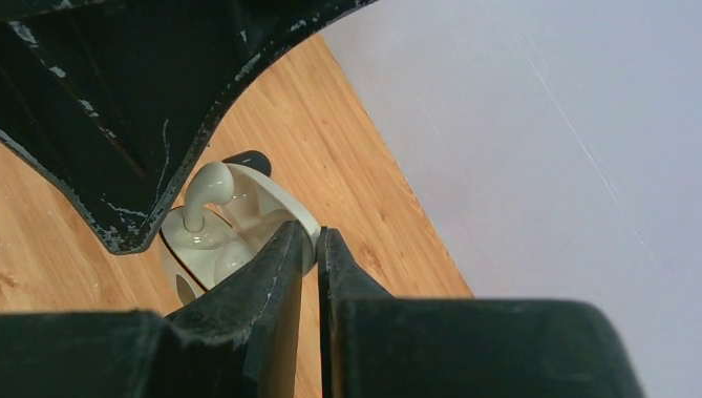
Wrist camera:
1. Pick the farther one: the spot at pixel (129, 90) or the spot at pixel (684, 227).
That would be the spot at pixel (684, 227).
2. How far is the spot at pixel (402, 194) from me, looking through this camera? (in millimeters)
Depth: 661 millimeters.
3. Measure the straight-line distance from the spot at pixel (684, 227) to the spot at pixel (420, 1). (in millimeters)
~400 millimeters
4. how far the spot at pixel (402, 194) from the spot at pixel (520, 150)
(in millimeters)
~174 millimeters
